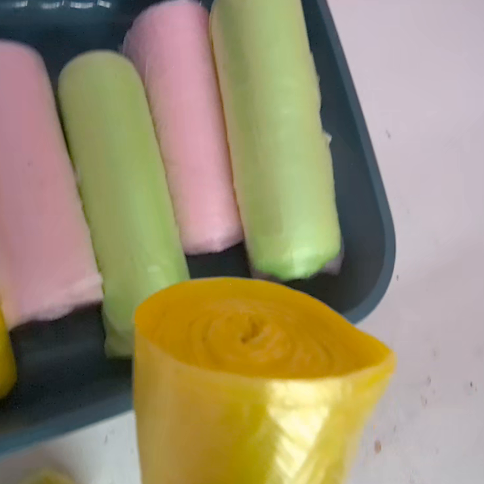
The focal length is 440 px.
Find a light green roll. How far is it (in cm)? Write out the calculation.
Location: (270, 86)
Edge pixels: (226, 125), (319, 110)
Size in pixels = √((319 − 226)² + (125 − 110)²) = 94 px
Physical size ≈ 5.0 cm
Distance from the camera = focal length × physical size / size in pixels = 440 × 5.0 / 94 = 23.4 cm
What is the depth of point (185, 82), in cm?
25.5
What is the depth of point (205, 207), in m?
0.249
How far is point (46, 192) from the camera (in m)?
0.210
